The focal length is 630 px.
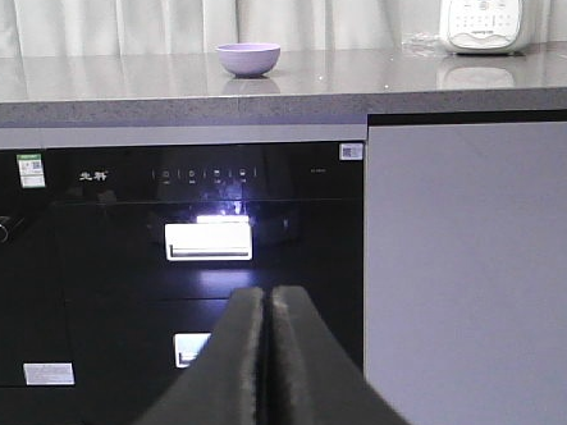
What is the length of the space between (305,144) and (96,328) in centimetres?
54.5

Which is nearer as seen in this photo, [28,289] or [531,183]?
[531,183]

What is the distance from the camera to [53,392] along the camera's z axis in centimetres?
131.5

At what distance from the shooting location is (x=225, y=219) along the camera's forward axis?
1191 mm

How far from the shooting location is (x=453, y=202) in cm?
116.0

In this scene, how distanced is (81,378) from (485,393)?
0.81 m

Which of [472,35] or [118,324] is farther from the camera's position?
[472,35]

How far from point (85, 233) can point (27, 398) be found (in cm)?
38.6

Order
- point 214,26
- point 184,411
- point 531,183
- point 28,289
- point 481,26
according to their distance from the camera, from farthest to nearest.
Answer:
point 214,26 > point 481,26 > point 28,289 > point 531,183 > point 184,411

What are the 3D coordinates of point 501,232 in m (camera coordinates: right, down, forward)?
(0.396, 0.036, 1.177)

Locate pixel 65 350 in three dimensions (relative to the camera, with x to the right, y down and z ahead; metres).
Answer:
(-0.431, 0.272, 1.271)

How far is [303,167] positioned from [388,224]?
19.1 cm

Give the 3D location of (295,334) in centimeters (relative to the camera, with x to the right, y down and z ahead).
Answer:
(0.2, 1.9, 9.8)

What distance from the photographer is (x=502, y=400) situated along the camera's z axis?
1.32 metres

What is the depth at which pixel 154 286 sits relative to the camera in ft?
4.09

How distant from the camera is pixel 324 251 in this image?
1211 millimetres

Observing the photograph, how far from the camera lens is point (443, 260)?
120.4 cm

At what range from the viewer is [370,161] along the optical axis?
1138 millimetres

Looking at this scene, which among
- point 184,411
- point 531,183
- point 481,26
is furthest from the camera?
point 481,26

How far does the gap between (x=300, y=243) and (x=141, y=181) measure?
319 mm

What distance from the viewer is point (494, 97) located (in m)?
1.07

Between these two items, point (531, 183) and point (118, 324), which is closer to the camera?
point (531, 183)

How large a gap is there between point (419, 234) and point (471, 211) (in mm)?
102
